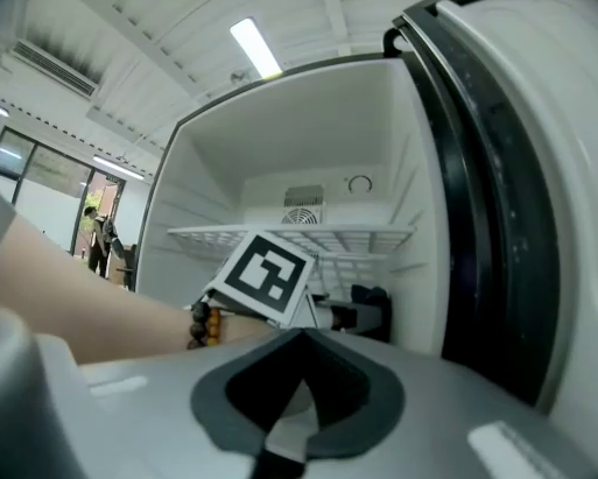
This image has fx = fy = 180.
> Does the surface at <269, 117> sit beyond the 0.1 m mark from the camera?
Yes
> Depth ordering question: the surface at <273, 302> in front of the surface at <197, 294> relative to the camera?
Yes
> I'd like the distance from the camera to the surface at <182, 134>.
0.27 m
